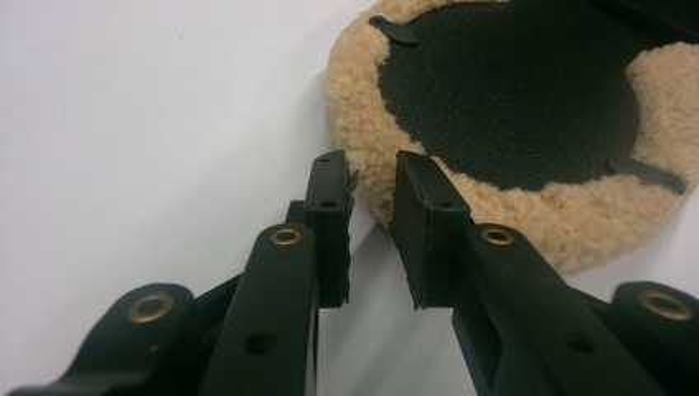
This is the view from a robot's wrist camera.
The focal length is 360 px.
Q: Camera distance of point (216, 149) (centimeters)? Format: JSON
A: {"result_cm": 14.3}
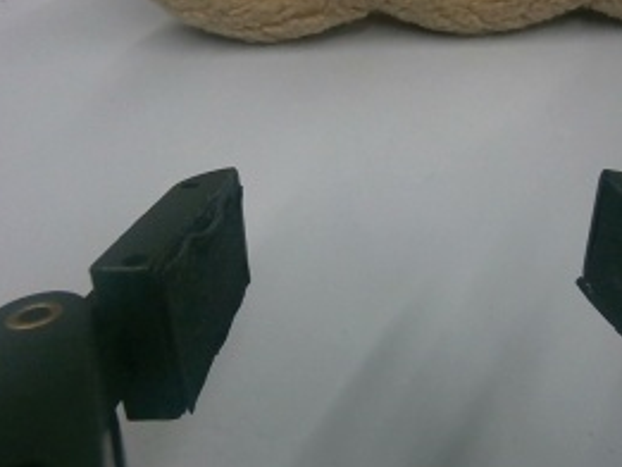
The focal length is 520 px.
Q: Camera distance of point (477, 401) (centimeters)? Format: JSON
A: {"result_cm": 12.5}
